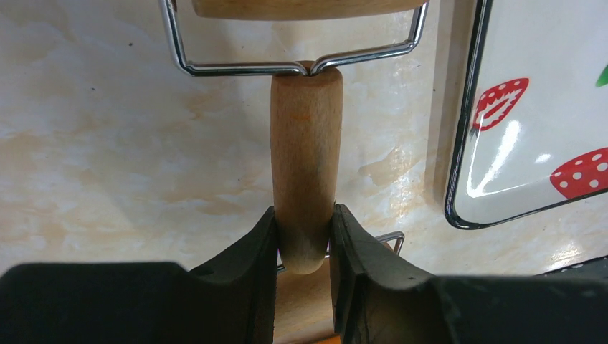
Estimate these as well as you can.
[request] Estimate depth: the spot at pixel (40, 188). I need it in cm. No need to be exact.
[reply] 16 cm
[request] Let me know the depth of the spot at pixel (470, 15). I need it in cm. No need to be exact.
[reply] 15 cm
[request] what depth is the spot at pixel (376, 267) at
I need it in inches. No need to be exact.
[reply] 3 in
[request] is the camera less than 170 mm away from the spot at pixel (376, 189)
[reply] No
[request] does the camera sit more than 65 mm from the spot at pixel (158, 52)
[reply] Yes
